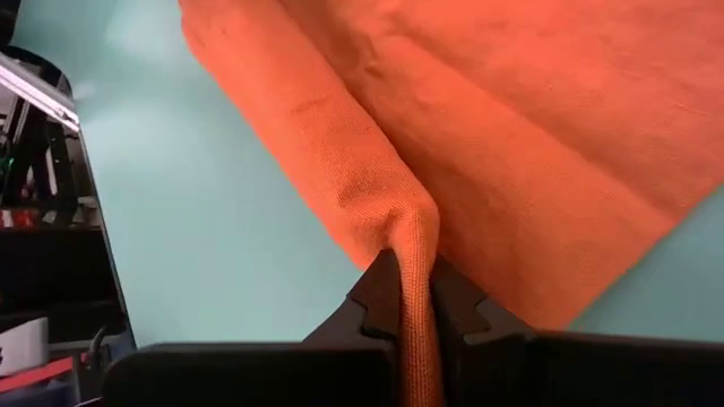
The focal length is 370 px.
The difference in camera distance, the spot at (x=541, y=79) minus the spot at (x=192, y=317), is -12.8 cm.
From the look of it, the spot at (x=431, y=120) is 16.1 cm from the camera.
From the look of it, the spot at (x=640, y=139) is 12.0 cm from the camera.
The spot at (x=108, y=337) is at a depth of 31.3 cm.
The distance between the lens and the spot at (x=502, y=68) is 14.8 cm.
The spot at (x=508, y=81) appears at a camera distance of 14.6 cm.
